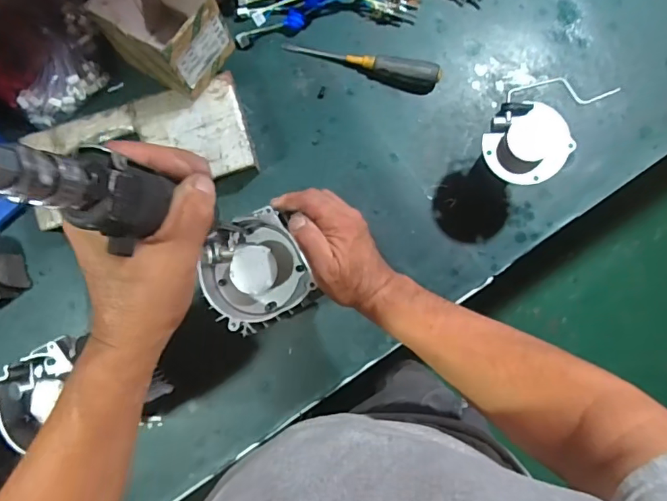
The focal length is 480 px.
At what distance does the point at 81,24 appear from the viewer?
0.685 m

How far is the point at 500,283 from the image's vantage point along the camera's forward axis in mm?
1481

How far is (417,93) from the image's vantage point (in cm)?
69.9

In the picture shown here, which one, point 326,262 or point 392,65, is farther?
point 392,65

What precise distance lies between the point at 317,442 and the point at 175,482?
44.6 cm

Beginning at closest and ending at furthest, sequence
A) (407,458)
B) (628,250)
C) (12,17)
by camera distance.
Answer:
(407,458) → (12,17) → (628,250)

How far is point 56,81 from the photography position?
0.659 m

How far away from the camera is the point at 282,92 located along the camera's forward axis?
2.320 ft

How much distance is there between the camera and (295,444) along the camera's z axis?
36.7 centimetres

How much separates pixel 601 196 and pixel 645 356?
839 millimetres

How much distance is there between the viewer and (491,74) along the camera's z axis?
696mm

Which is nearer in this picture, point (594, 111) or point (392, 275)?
point (392, 275)

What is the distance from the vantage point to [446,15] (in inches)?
27.50

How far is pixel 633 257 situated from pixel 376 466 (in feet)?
4.359

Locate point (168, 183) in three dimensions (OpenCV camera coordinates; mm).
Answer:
(-98, -39, 276)

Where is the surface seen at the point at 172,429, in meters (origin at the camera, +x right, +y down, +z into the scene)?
(-0.243, 0.269, 0.699)

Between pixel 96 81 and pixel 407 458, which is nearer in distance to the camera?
pixel 407 458

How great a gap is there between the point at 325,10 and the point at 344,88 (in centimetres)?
12.3

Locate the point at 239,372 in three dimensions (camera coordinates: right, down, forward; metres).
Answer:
(-0.140, 0.180, 0.694)

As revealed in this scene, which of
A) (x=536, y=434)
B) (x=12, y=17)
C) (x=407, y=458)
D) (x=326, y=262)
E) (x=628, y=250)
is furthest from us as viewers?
(x=628, y=250)

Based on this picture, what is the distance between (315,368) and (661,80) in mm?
622

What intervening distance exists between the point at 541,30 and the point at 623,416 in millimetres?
566

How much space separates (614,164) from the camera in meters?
0.687
